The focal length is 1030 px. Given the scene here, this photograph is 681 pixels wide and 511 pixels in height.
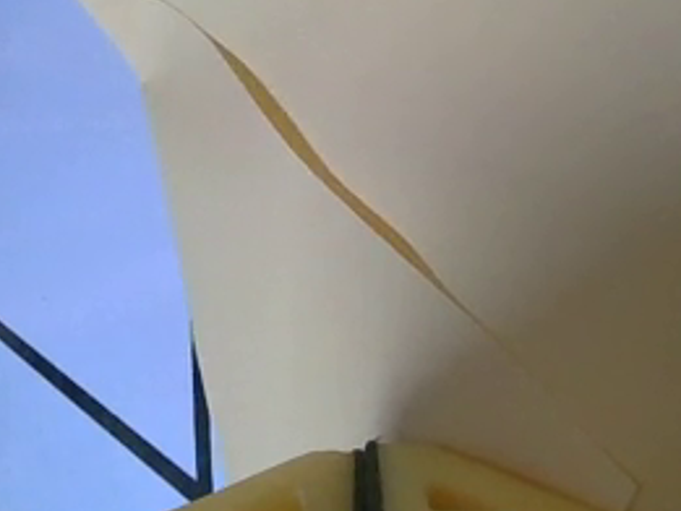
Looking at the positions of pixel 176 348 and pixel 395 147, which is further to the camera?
pixel 176 348

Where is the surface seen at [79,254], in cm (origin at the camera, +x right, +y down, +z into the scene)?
(-3.9, 0.0, 15.6)

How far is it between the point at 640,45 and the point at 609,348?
0.023 m

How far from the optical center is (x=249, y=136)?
10.7 cm

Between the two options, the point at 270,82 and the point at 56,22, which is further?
the point at 56,22

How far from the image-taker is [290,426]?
4.54 inches

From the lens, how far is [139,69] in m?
0.121

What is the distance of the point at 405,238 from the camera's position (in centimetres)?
9.3

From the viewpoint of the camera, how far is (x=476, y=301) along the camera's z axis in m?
0.088

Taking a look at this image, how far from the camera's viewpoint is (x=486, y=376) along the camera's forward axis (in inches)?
3.54

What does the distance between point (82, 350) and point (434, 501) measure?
93 millimetres

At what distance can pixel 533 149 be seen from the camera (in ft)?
0.258

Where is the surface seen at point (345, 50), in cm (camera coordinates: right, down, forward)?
(0.0, -1.9, 9.2)

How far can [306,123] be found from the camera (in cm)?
9.9

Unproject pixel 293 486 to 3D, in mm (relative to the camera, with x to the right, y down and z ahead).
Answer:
(-4, 18, 84)

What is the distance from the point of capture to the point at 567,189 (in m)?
0.077

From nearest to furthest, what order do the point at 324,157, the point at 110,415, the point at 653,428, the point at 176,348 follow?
the point at 653,428 < the point at 324,157 < the point at 176,348 < the point at 110,415

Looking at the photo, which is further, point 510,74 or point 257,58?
point 257,58

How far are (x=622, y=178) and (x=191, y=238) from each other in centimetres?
6.2

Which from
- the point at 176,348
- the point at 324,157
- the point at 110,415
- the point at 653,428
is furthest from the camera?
the point at 110,415

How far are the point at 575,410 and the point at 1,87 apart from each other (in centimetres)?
12.0

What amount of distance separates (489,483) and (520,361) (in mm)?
10
